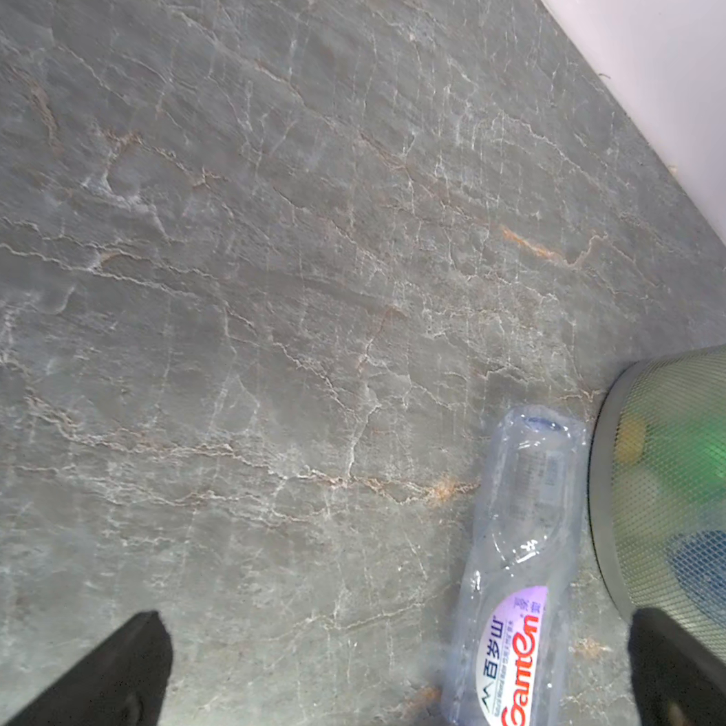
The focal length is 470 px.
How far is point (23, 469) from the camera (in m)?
0.17
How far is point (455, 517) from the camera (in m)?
0.27
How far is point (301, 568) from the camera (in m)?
0.22
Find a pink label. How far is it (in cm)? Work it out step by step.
Pixel: (511, 638)
Edges: (480, 658), (536, 665)
Apparent size = √((536 − 480)² + (665 − 658)²) = 56 px
Physical size ≈ 2.6 cm
Depth = focal length × physical size ÷ apparent size = 470 × 2.6 ÷ 56 = 21.8 cm
